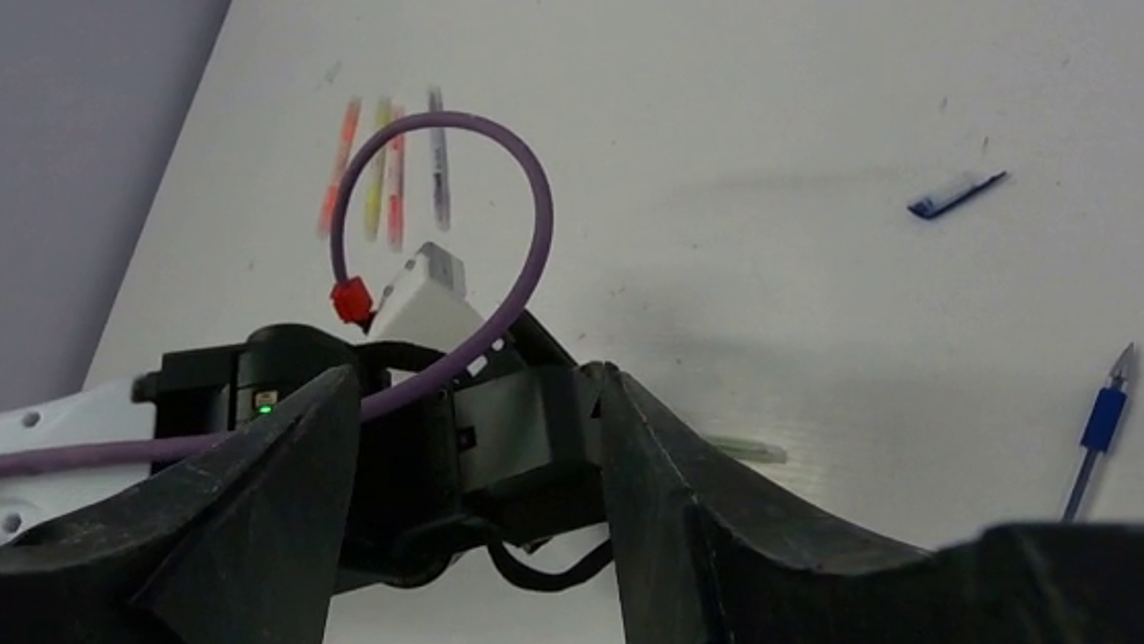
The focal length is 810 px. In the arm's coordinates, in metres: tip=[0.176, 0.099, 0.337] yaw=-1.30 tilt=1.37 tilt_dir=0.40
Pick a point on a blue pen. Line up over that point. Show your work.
Blue pen: pixel (1110, 405)
Where the gripper would land: (865, 575)
Error right in the picture ≈ 0.120 m
Error up in the picture ≈ 0.066 m
Picture right, in the arm's axes = (cos(yaw), sin(yaw)) = (cos(-1.30), sin(-1.30)) = (0.267, -0.964)
Picture up, in the arm's axes = (-sin(yaw), cos(yaw)) = (0.964, 0.267)
Move = error right · picture right + error up · picture up = 0.120 · (0.267, -0.964) + 0.066 · (0.964, 0.267) = (0.096, -0.098) m
New position = tip + move = (0.176, 0.099) + (0.096, -0.098) = (0.272, 0.001) m
Length of the move = √(0.096² + (-0.098)²) = 0.137 m
Lined up to begin with (within 0.02 m)? 0.137 ≥ 0.02, so no
